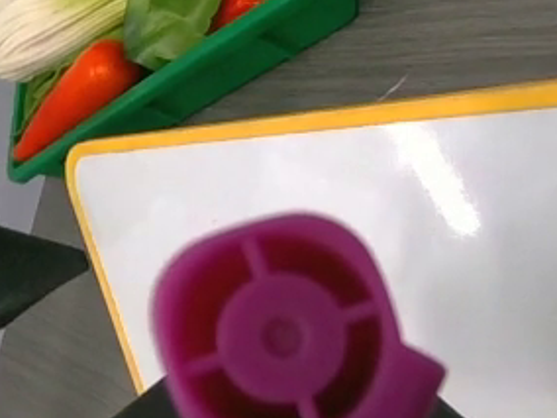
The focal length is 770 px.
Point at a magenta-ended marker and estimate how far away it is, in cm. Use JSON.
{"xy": [287, 358], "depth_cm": 6.6}
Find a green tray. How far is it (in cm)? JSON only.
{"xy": [314, 4], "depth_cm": 46.1}
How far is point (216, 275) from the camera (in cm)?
6.7
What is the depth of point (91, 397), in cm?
60.9
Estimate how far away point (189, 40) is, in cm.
51.8
